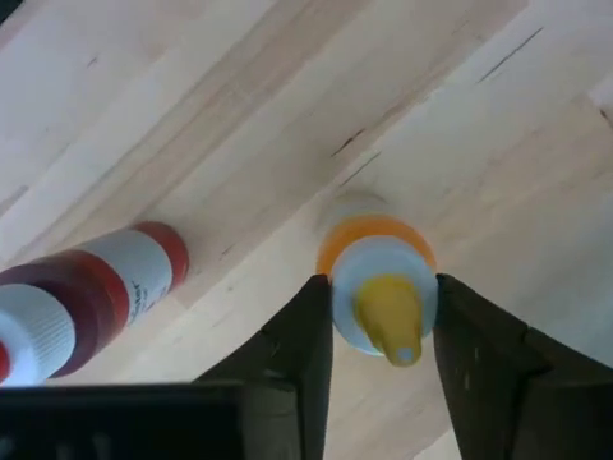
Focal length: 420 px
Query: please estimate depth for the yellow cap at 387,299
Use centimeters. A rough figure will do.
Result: 9 centimeters
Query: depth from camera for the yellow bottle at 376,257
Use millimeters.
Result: 99 millimeters
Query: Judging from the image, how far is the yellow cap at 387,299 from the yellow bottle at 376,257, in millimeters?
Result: 11 millimeters
